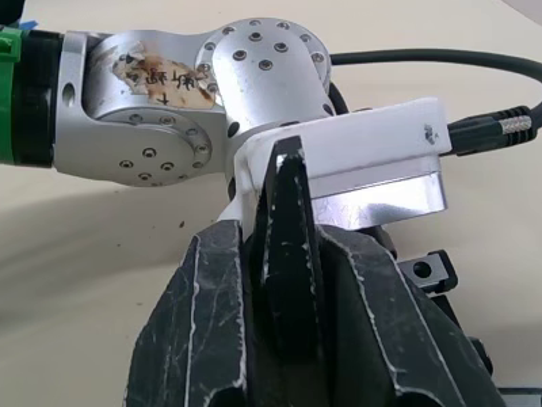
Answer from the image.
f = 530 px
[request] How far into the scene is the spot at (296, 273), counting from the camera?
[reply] Around 7.6 cm
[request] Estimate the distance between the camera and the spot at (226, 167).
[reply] Around 21.6 cm
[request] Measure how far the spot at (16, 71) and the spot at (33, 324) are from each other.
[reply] Around 11.0 cm
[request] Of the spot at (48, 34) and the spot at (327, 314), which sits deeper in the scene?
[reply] The spot at (48, 34)
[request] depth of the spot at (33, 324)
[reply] Around 23.0 cm
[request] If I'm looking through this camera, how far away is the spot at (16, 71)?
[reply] Around 18.8 cm
